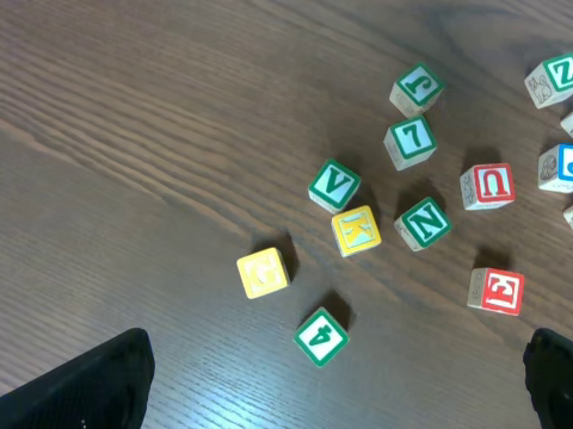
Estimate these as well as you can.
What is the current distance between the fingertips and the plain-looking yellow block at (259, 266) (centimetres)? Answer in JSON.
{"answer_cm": 19.4}

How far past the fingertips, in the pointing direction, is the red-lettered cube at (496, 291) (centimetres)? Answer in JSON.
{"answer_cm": 15.9}

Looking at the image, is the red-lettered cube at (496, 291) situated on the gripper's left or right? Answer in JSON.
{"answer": "right"}

